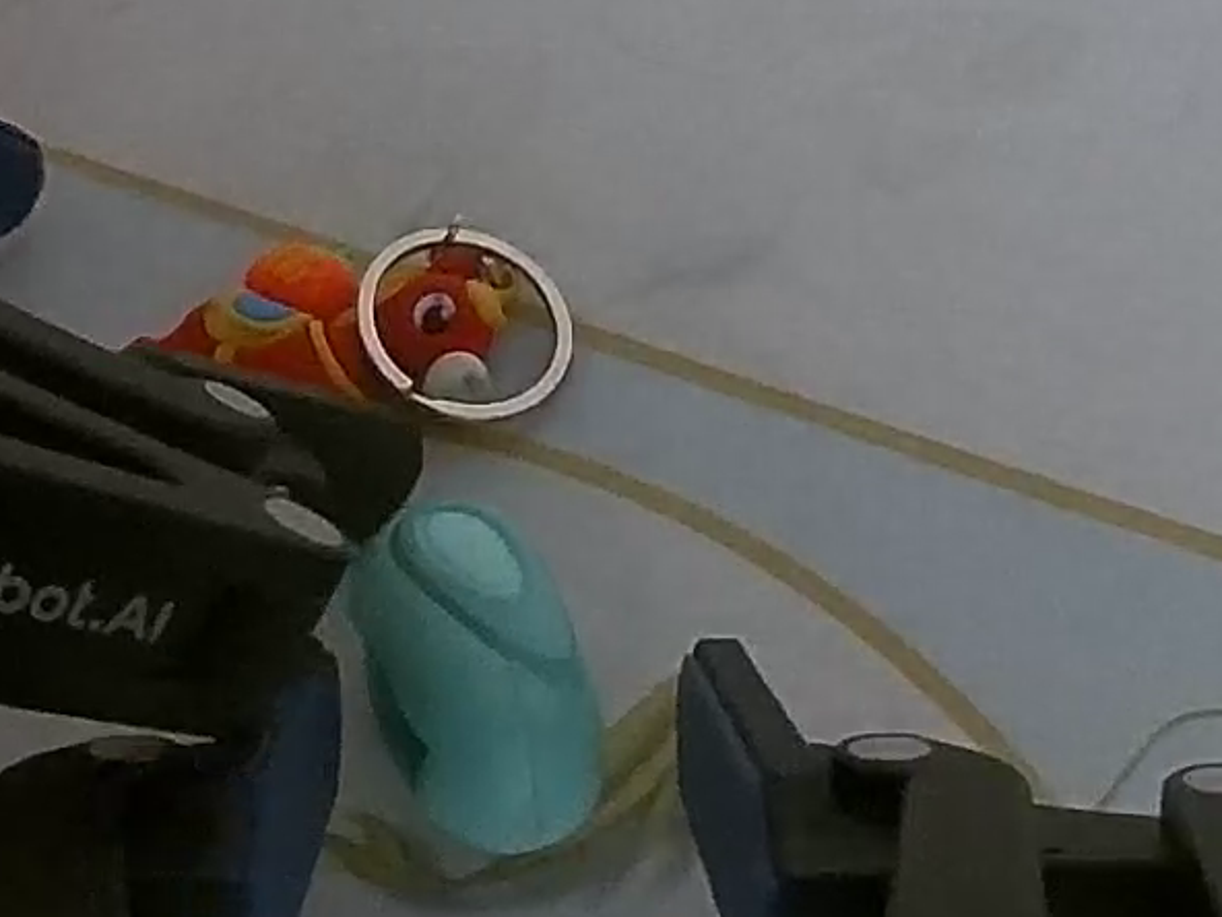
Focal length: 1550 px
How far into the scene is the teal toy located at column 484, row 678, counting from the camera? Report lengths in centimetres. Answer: 15.0
